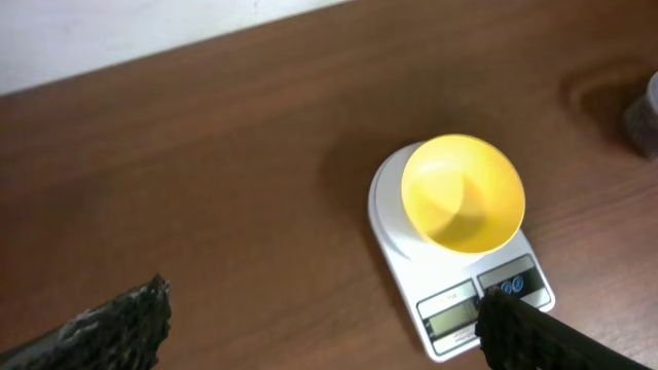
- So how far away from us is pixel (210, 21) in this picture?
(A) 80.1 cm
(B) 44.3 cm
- B
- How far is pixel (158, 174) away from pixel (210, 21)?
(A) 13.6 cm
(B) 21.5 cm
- B
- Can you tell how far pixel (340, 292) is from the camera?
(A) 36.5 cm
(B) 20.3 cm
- A
